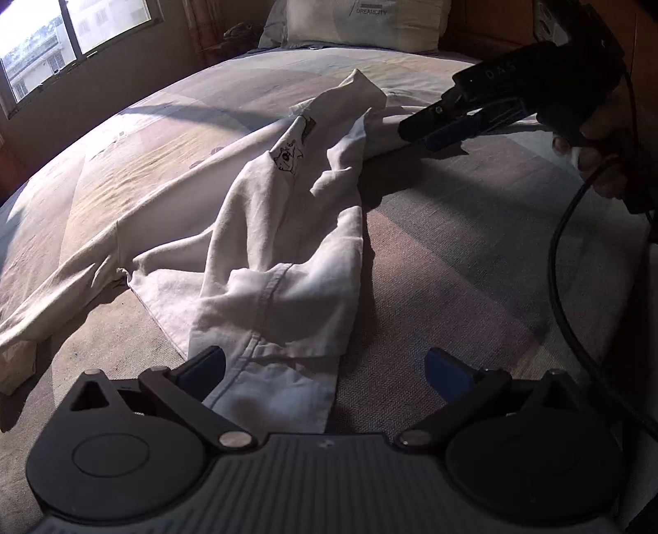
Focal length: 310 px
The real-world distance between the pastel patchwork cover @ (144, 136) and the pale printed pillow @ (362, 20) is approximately 68.7 cm.
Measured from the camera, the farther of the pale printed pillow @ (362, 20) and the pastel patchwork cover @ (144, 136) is the pale printed pillow.
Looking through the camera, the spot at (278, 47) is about 113.0 cm away.
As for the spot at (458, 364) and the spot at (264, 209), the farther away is the spot at (264, 209).
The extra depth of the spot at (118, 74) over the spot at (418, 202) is 118.4 cm.
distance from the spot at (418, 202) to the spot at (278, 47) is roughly 137.2 cm
